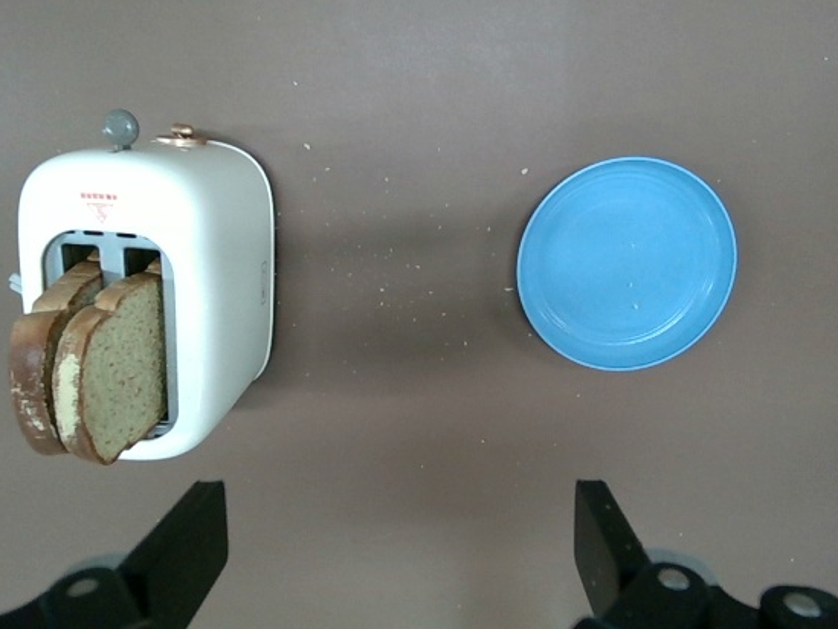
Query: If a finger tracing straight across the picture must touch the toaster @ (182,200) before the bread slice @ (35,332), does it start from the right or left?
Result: right
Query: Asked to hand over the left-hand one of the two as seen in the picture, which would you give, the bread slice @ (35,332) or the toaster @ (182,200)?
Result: the bread slice
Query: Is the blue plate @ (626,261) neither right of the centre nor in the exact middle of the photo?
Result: no
